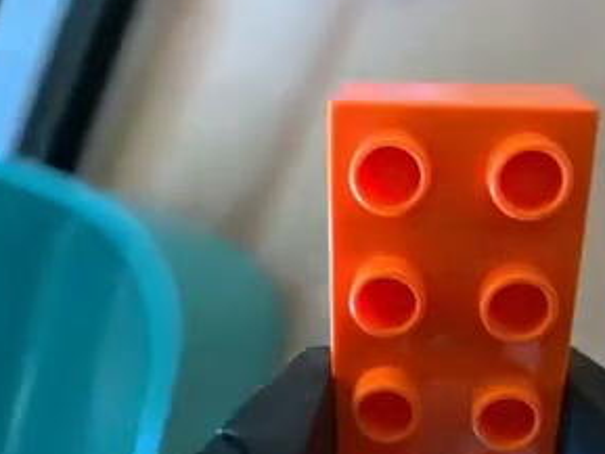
Input: Where along the depth axis is the spot at (x=407, y=258), counting from the camera? In cm, please. Leave out the unit.
Output: 8.3
Input: What's the camera's distance to the spot at (x=484, y=78)? In cm, please. Leave out the unit.
Output: 22.3
Input: How far is the spot at (x=122, y=149) from where the picture was taken? In cm, please. Leave out the unit.
Output: 30.0
Input: What is the depth value of the spot at (x=503, y=63)? In cm, please. Leave out the unit.
Output: 22.1
Input: Which sits closer to the camera, the spot at (x=557, y=151) or the spot at (x=128, y=51), in this frame?
Output: spot at (x=557, y=151)
Input: the depth at the spot at (x=430, y=350)? In cm, please. Leave out the unit.
Output: 8.6
Input: How far from the spot at (x=128, y=51) is the spot at (x=484, y=78)? In cm, please. Leave out the unit.
Output: 15.6
